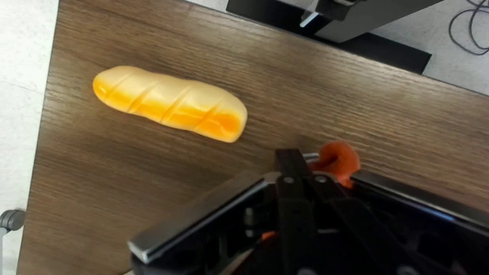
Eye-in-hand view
the yellow loaf located at x=170, y=103 physical width: 3.2cm
the yellow loaf located at x=170, y=103 size along longest axis: 10.1cm
estimated depth of the yellow loaf located at x=170, y=103: 17.6cm
